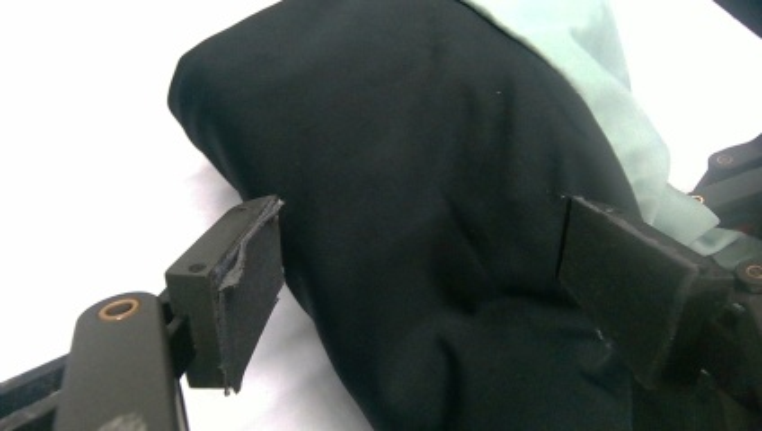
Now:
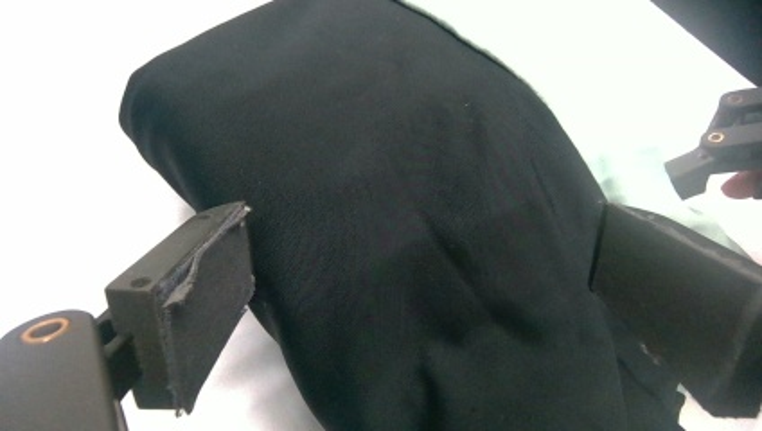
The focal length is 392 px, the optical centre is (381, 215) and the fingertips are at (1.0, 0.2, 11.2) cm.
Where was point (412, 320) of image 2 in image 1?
[431, 295]
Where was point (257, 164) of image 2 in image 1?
[296, 145]
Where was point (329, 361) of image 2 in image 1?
[359, 336]
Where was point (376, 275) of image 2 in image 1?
[401, 253]
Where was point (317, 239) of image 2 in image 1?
[349, 219]
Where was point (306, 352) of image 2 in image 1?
[336, 329]
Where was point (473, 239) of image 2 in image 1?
[492, 221]
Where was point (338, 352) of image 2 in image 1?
[367, 331]
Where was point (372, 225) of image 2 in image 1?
[400, 206]
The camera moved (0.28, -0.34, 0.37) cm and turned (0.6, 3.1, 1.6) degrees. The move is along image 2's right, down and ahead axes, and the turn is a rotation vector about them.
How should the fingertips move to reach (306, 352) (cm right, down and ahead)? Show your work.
In image 1: (336, 329)
Lens distortion: small
Without the rotation = (336, 329) rotated by (-0.6, -3.1, -1.6) degrees = (317, 336)
Parallax in y = 336 − 352 = -16 px
Pixels from centre = 336 − 215 = 121 px
Depth = (focal length × move down − pixels from centre × move ahead) / parallax = (392 × (-0.34) − 121 × 0.37) / (-16) = (-133.28 − 44.77) / (-16) = -178.05 / (-16) = 11.1 cm
Right of the camera = (x − centre x) × depth / focal length = (306 − 381) × 11.1 / 392 = -2.1 cm
Down from the camera = (y − centre y) × depth / focal length = (352 − 215) × 11.1 / 392 = 3.9 cm
Offset = (right, down, depth) − fingertips = (-2.1, 3.9, 11.1) − (1.0, 0.2, 11.2) = (-3.1, 3.7, -0.1) cm
Between the fingers? no
